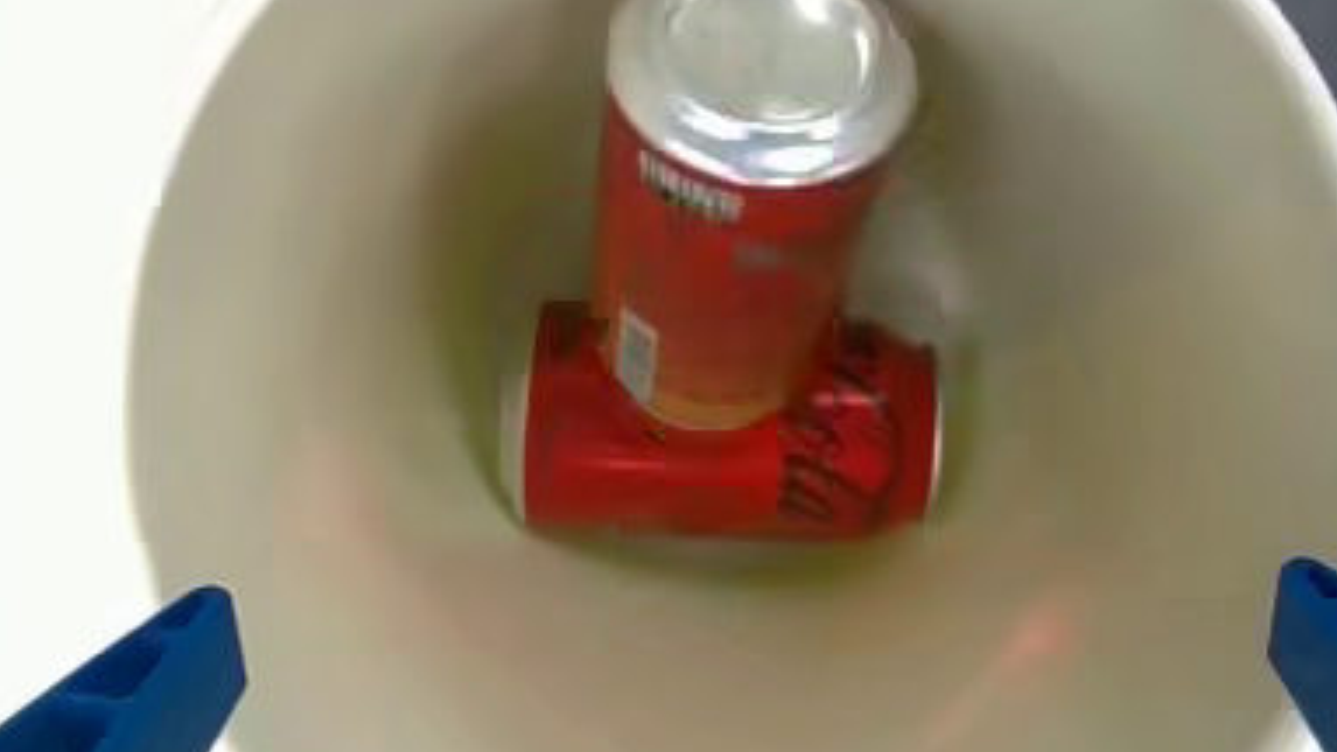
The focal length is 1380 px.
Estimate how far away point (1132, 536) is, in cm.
29.9
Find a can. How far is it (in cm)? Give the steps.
Location: (743, 141)
Edge pixels: (599, 181), (871, 203)
Size in pixels = sqrt((871 - 599)^2 + (203 - 181)^2) = 273 px
Actual size ≈ 6.1 cm
Distance from the camera = focal length * actual size / size in pixels = 1380 * 6.1 / 273 = 30.8 cm
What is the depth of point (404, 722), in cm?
26.3
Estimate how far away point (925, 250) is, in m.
0.393
